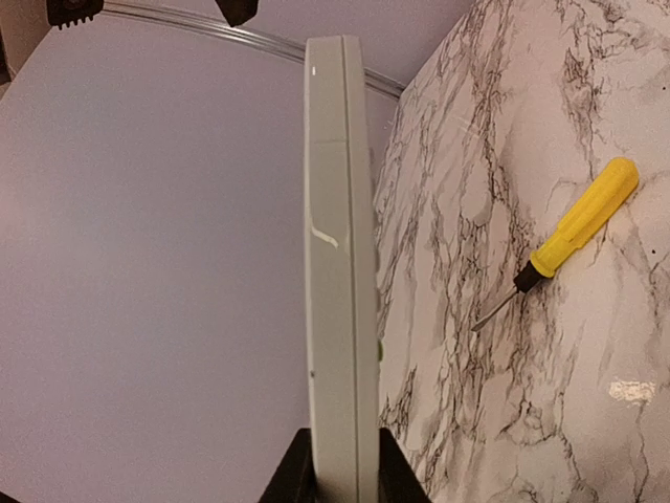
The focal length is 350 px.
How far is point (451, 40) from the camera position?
19.58 inches

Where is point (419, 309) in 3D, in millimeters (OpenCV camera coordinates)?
(77, 50, 345)

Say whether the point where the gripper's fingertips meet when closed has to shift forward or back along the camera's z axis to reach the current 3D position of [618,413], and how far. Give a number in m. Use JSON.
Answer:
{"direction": "forward", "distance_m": 0.020}

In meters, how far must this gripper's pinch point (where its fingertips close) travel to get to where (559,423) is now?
0.124

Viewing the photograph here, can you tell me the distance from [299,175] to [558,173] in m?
0.548

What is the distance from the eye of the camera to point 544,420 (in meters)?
0.153

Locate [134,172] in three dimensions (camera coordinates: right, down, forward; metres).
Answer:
(-0.410, -0.171, 0.606)

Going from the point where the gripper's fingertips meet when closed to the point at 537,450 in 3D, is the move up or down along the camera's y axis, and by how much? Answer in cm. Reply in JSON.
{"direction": "down", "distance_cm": 4.7}

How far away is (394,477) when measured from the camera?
0.215 feet

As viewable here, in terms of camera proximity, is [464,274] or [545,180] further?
[464,274]

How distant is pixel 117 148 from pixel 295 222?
0.408 meters

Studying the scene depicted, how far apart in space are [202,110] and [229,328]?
0.448 m

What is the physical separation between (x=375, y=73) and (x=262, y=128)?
0.295 metres

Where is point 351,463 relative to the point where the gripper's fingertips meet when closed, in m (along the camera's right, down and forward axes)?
(0.001, -0.009, -0.025)

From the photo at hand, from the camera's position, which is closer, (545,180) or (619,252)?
(619,252)

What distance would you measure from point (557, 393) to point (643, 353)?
2.11 inches

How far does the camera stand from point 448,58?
490mm

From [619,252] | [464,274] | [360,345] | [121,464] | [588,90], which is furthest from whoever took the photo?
[121,464]

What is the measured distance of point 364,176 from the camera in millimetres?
76

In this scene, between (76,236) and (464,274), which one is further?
(76,236)

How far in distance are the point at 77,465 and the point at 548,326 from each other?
797 millimetres

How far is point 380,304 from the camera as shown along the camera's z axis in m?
0.452

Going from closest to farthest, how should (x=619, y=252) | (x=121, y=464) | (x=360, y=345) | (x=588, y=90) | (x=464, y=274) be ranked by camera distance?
(x=360, y=345)
(x=619, y=252)
(x=588, y=90)
(x=464, y=274)
(x=121, y=464)

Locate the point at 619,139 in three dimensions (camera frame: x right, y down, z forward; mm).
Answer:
(160, -69, 153)

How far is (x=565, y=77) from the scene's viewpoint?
0.210 meters

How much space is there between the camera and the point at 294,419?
24.02 inches

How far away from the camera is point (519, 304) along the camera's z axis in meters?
0.208
